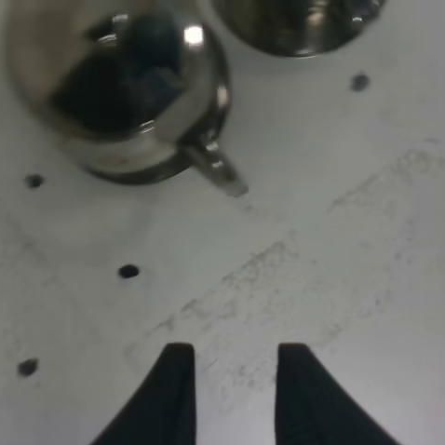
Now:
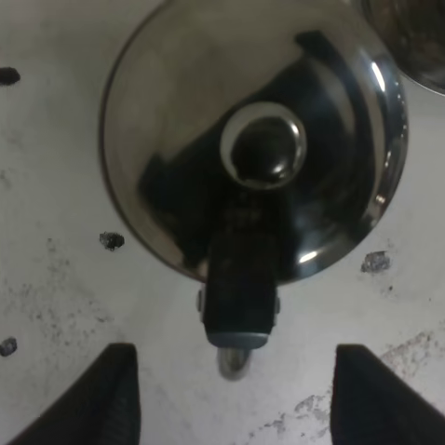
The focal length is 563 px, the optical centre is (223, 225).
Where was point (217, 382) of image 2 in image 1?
[115, 288]
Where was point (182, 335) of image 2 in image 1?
[87, 253]
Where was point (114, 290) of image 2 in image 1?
[33, 222]
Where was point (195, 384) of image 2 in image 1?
[99, 291]
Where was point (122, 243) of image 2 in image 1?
[39, 185]
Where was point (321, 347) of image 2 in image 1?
[194, 257]
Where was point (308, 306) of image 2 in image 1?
[182, 226]
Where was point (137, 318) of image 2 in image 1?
[52, 242]
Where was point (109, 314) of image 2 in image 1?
[30, 240]
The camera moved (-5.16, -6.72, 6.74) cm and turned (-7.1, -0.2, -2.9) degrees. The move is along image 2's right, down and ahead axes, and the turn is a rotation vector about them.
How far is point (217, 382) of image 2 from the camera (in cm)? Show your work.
In image 1: (115, 288)
Lens distortion: small
Without the rotation = (115, 288) rotated by (7.1, 0.2, 2.9) degrees = (116, 213)
Disparity in y = 213 − 382 = -169 px
Pixels from centre = 213 − 225 = -12 px
Depth = (focal length × move down − pixels from centre × move ahead) / disparity = (563 × (-6.72) − (-12) × 6.74) / (-169) = (-3783.36 − (-80.88)) / (-169) = -3702.48 / (-169) = 21.9 cm
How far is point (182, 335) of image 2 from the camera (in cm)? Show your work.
In image 1: (87, 253)
Lens distortion: small
Without the rotation = (87, 253) rotated by (7.1, 0.2, 2.9) degrees = (89, 176)
Disparity in y = 176 − 335 = -159 px
Pixels from centre = 176 − 225 = -49 px
Depth = (focal length × move down − pixels from centre × move ahead) / disparity = (563 × (-6.72) − (-49) × 6.74) / (-159) = (-3783.36 − (-330.26)) / (-159) = -3453.1 / (-159) = 21.7 cm
